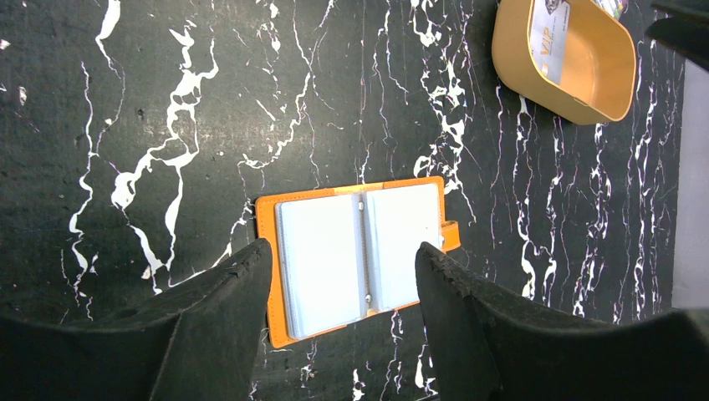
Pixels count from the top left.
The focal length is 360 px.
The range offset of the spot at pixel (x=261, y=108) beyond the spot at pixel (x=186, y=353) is seventeen centimetres.
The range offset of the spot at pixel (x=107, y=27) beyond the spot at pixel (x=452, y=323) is ten centimetres.
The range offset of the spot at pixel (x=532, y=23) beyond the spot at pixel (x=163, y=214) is nine centimetres.
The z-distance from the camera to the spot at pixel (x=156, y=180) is twenty-one centimetres.
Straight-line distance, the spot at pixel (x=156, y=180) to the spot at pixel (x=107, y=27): nine centimetres.
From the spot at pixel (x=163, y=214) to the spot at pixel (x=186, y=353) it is sixteen centimetres.
